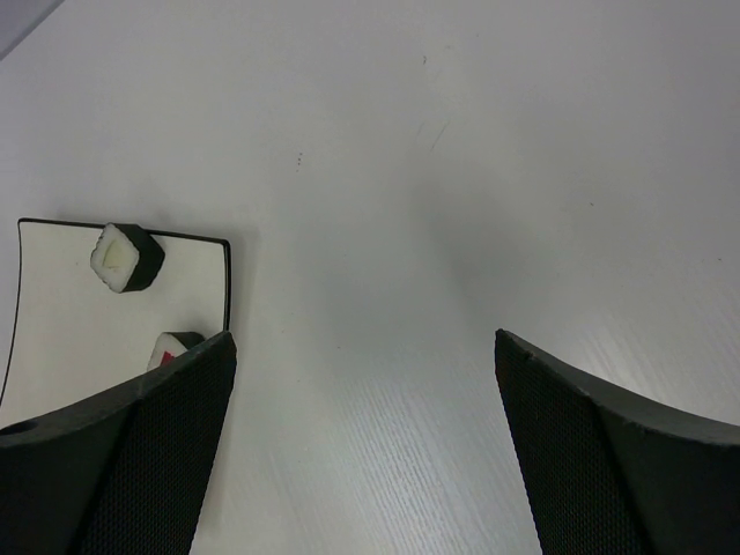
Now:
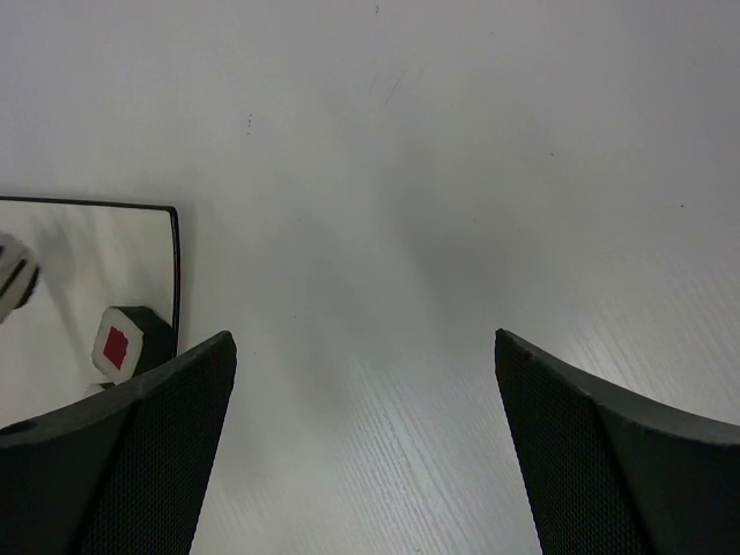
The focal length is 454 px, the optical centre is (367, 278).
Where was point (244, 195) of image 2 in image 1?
[295, 231]
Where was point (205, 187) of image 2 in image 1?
[257, 222]
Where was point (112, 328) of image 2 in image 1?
[166, 353]
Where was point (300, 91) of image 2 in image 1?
[350, 135]
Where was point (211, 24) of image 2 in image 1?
[266, 70]
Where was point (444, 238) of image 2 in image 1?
[488, 278]
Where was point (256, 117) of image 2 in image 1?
[307, 158]
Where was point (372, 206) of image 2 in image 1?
[419, 245]
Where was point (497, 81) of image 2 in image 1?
[541, 130]
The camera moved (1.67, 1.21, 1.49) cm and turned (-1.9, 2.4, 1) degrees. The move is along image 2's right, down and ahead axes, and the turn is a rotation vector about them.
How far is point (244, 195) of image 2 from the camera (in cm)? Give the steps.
Same point in image 1: (295, 231)
Lens distortion: small
Corrected for the turn = (295, 231) rotated by (1.9, -2.4, -1) degrees = (274, 217)
Disparity in x = 274 - 244 = 30 px
Pixels from centre = 274 - 367 = -93 px
Depth = (focal length * move right - pixels from centre * move ahead) / disparity = (454 * 1.67 - (-93) * 1.49) / 30 = (758.18 - (-138.57)) / 30 = 896.75 / 30 = 29.9 cm
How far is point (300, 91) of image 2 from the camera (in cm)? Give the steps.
Same point in image 1: (350, 135)
Lens distortion: small
Corrected for the turn = (350, 135) rotated by (1.9, -2.4, -1) degrees = (328, 118)
Disparity in x = 328 - 300 = 28 px
Pixels from centre = 328 - 367 = -39 px
Depth = (focal length * move right - pixels from centre * move ahead) / disparity = (454 * 1.67 - (-39) * 1.49) / 28 = (758.18 - (-58.11)) / 28 = 816.29 / 28 = 29.2 cm
